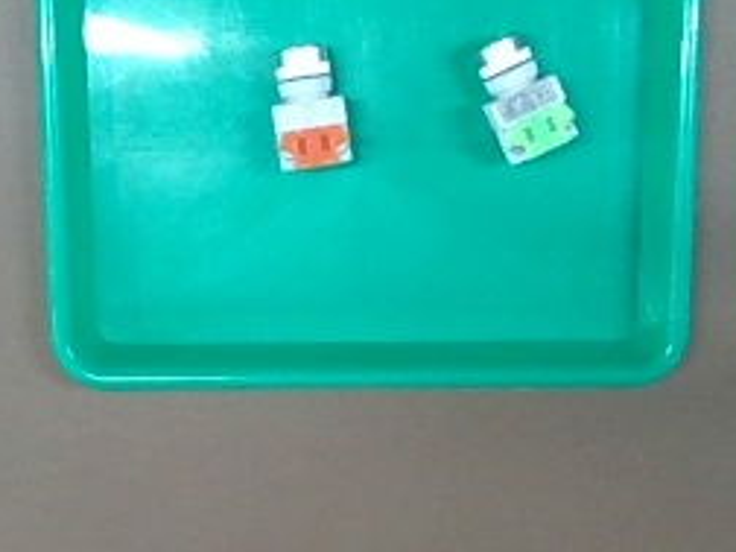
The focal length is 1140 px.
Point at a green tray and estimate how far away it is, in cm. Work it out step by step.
Location: (427, 261)
Edges: (44, 145), (692, 136)
Size in pixels = √((692 - 44)² + (145 - 136)²) = 648 px
Actual size ≈ 33.5 cm
Depth = focal length · actual size / size in pixels = 1140 · 33.5 / 648 = 58.9 cm
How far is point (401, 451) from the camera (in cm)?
63.3
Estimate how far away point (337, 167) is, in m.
0.610
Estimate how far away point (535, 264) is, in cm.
61.4
